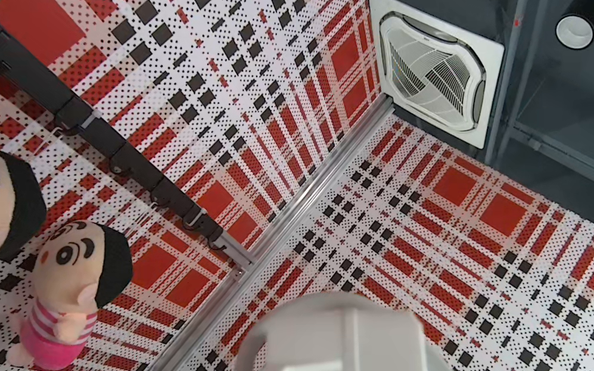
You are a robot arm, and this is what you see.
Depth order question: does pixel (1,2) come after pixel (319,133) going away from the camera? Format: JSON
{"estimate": false}
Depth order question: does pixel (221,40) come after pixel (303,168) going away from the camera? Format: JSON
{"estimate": false}
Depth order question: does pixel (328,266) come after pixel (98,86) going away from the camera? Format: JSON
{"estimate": true}
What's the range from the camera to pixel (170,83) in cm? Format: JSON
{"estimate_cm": 56.9}
